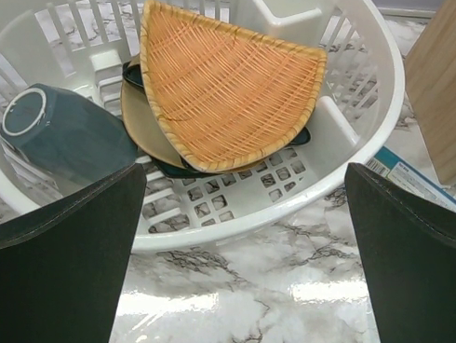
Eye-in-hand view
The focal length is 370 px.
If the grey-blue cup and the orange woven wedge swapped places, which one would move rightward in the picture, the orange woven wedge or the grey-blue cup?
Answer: the grey-blue cup
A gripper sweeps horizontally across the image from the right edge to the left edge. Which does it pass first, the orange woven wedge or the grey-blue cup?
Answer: the orange woven wedge
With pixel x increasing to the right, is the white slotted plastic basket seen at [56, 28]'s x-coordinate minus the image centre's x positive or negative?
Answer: negative
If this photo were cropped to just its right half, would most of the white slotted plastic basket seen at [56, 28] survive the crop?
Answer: no
